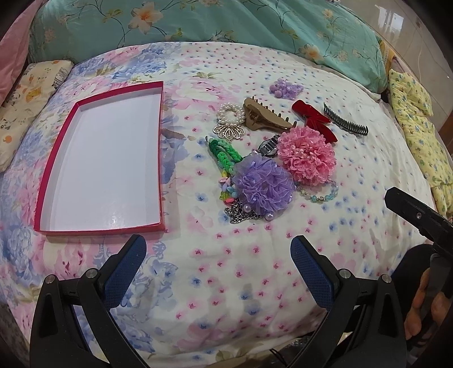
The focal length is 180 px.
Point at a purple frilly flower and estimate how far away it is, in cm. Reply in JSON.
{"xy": [265, 185], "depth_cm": 20.6}
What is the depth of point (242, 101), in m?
0.336
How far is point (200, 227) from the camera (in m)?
0.205
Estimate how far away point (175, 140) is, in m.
0.263
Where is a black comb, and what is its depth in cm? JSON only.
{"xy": [354, 128], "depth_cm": 29.8}
